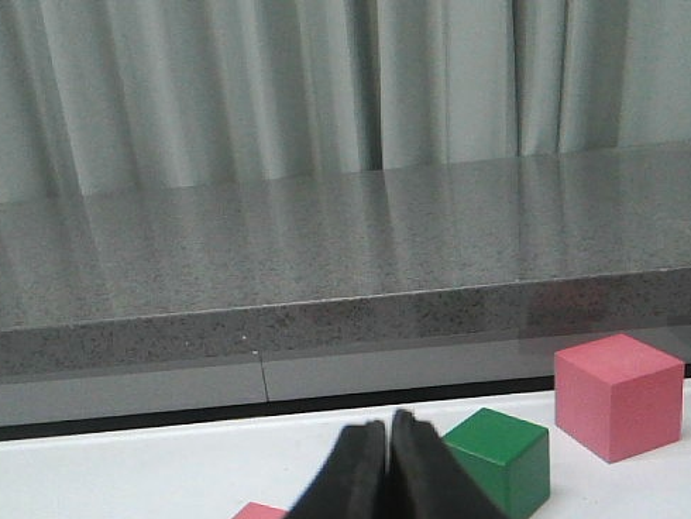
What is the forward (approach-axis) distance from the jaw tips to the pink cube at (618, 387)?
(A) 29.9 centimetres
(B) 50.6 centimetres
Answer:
(A) 29.9 centimetres
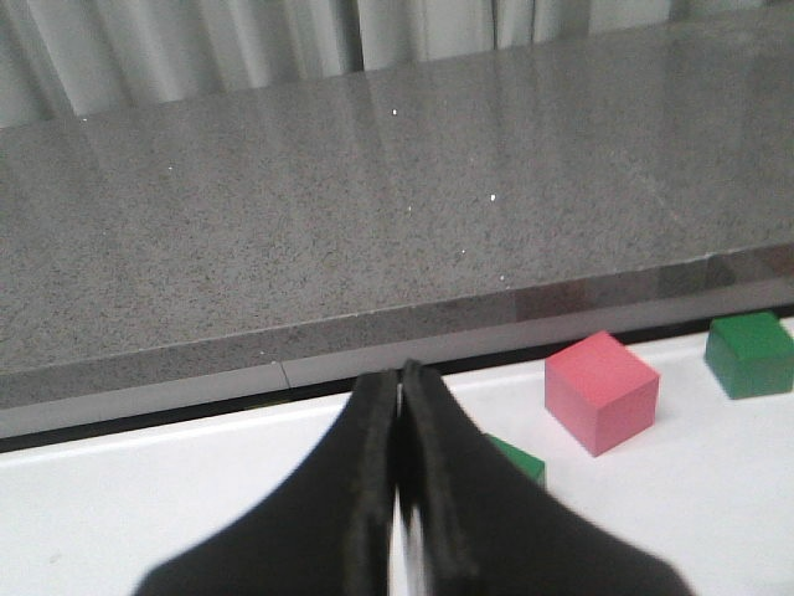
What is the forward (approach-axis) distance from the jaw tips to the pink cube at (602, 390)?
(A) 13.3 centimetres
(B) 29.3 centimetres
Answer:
(B) 29.3 centimetres
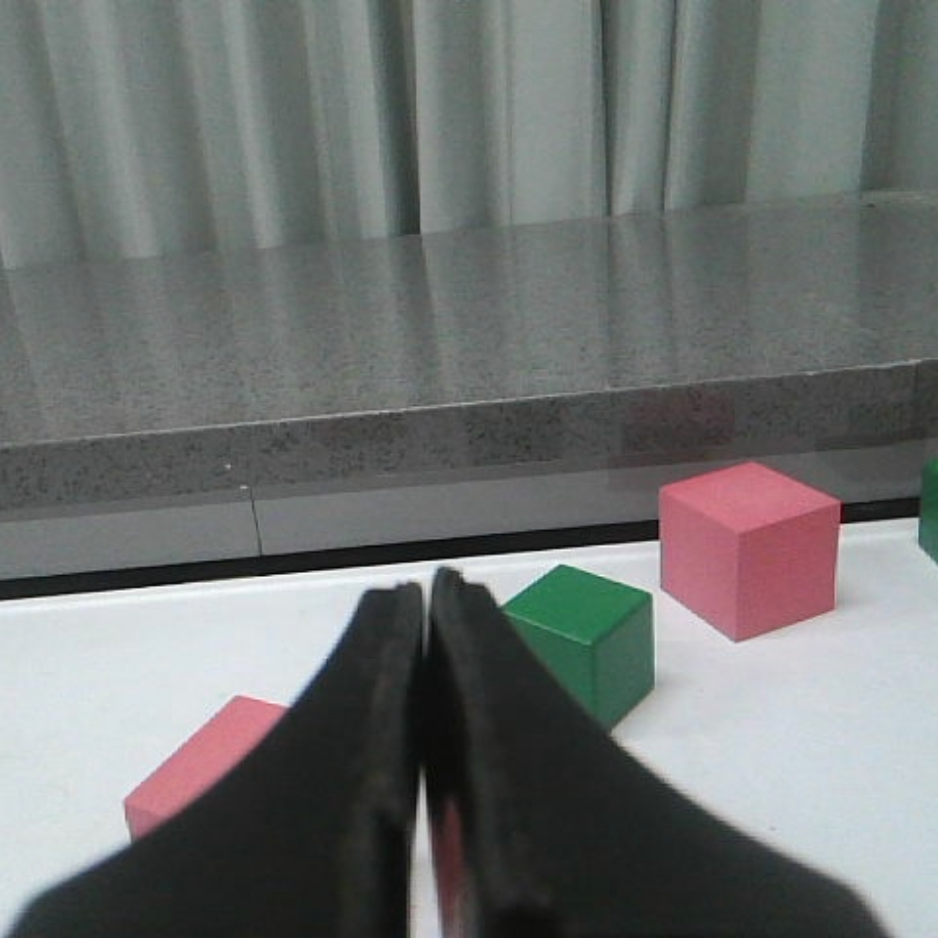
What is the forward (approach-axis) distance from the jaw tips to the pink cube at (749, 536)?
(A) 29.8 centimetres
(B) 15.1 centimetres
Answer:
(A) 29.8 centimetres
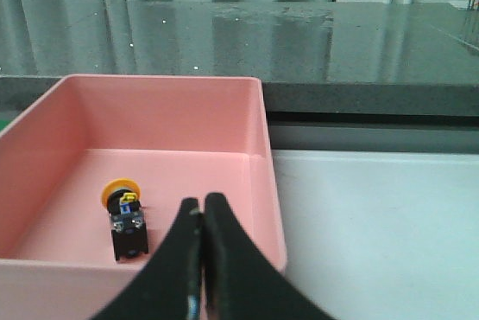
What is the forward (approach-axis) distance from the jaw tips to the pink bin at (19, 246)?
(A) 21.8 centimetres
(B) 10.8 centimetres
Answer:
(A) 21.8 centimetres
